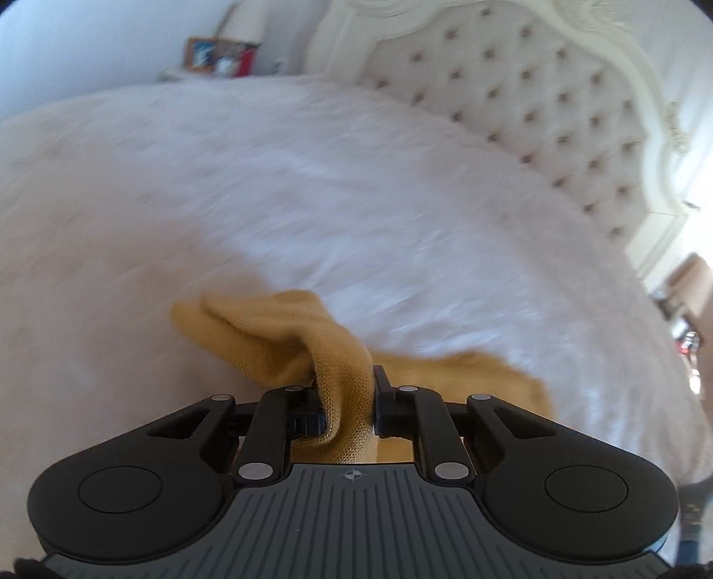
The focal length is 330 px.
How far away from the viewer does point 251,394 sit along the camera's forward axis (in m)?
0.220

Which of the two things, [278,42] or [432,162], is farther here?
[278,42]

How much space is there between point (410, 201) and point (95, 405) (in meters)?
0.555

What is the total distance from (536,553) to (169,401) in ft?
0.722

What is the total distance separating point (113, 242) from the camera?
0.253m

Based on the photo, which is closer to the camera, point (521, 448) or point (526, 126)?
point (521, 448)

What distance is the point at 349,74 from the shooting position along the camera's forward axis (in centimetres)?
110.1

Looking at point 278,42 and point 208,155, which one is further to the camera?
point 278,42

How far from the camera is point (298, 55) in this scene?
1.171 metres

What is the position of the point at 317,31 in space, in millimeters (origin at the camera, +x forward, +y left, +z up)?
(1029, 143, 1093)

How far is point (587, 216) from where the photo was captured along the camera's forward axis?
36.42 inches

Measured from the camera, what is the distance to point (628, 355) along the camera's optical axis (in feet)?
1.688

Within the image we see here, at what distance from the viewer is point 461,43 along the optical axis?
87.8cm

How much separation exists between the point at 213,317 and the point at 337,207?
1.020 ft

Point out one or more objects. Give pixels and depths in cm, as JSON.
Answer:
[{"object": "tufted headboard", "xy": [534, 103], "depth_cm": 89.2}]

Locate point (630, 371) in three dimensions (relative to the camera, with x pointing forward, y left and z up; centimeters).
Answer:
(47.8, -56.0, -14.8)

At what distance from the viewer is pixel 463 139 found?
0.900 m

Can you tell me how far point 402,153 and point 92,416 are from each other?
81.0 centimetres
